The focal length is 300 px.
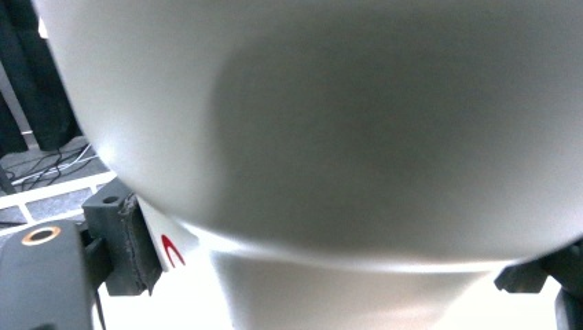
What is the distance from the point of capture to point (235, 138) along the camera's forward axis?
0.046 meters

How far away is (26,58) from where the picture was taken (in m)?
1.511

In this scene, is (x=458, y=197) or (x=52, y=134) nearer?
(x=458, y=197)

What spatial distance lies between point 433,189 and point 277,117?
0.086 ft

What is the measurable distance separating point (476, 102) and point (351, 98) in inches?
0.69

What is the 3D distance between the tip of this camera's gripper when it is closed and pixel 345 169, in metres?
0.066

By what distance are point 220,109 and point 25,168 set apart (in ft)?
6.971

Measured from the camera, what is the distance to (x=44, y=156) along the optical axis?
5.598 feet

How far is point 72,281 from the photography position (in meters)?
0.060

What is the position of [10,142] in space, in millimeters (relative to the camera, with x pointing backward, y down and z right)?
(-1630, -127, -1547)

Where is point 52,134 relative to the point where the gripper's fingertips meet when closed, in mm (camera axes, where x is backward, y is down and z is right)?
(-1628, -186, -1414)

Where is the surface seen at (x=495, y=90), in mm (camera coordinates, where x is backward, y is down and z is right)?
(-41, -10, 28)

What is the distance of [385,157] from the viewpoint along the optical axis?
44 mm

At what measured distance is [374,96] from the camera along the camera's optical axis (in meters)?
0.042

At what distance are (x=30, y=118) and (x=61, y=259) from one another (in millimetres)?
2137

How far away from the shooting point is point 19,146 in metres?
1.669

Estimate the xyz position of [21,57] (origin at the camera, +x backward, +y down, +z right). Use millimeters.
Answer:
(-1497, -547, -1365)

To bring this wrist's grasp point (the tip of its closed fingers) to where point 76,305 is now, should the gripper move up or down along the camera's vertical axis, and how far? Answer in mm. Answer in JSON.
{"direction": "down", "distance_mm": 24}

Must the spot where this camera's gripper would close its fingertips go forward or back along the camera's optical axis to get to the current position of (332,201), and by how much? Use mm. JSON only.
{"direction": "back", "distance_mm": 64}

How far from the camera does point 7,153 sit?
164.2 centimetres

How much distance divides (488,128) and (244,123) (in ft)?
0.117

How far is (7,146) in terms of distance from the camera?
1.631m
